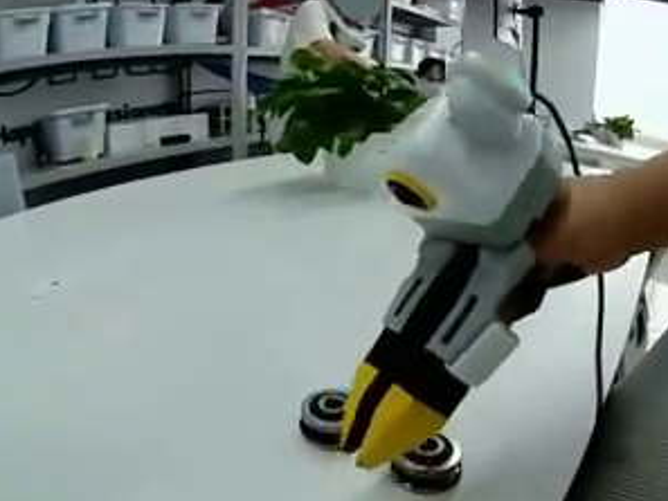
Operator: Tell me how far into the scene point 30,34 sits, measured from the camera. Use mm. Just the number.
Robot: 1649
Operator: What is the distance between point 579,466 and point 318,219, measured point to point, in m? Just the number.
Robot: 0.594
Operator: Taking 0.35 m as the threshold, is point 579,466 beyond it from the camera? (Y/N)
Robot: N
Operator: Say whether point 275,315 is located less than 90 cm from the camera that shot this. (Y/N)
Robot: Y
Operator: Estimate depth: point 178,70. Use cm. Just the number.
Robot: 283.2
